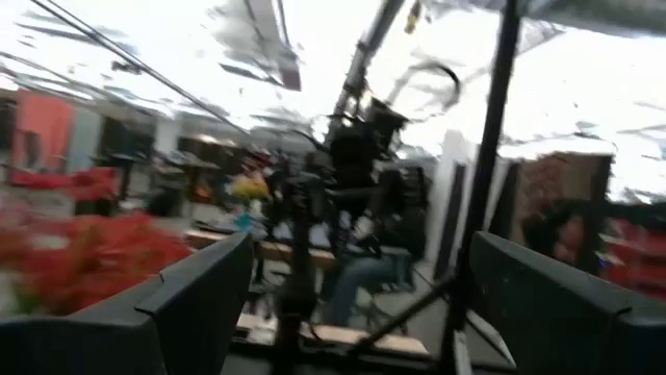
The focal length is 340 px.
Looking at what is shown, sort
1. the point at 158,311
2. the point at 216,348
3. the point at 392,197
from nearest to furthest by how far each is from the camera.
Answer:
the point at 158,311 < the point at 216,348 < the point at 392,197

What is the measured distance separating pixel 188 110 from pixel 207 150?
63.3 cm

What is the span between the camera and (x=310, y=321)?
744 mm

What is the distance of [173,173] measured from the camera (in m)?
4.937

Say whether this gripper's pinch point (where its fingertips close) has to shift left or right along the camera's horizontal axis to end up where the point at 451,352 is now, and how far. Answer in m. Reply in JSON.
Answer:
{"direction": "right", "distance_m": 0.251}

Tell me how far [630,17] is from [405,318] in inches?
117.29

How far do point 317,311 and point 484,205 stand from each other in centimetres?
43.5

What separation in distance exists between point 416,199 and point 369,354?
512 millimetres

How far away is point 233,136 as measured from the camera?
4967 mm

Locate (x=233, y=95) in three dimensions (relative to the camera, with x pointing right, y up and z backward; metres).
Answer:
(-1.483, 1.385, -4.899)

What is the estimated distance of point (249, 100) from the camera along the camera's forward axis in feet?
16.105

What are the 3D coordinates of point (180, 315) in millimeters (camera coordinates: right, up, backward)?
(-30, -24, -65)

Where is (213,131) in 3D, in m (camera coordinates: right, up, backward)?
(-1.790, 0.864, -4.954)

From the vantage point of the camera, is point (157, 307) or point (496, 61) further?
point (496, 61)

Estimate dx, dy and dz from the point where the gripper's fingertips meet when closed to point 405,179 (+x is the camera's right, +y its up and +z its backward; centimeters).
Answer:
(7.9, 3.3, -32.1)

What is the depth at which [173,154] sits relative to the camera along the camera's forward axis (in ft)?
16.186

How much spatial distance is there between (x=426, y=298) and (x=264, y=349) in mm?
377

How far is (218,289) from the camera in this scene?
0.081 meters

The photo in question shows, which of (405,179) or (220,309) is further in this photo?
(405,179)

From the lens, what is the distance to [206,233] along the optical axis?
2.040 metres

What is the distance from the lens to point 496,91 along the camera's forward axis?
744mm

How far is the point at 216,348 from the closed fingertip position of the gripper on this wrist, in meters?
0.052

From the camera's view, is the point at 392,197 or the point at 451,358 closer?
the point at 392,197

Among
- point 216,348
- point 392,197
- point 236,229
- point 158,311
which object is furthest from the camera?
point 236,229

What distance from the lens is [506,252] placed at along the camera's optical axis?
88mm

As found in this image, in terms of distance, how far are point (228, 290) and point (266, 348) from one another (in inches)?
29.14

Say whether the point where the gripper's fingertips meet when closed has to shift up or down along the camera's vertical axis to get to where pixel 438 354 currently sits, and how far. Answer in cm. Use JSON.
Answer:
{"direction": "down", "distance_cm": 35.9}
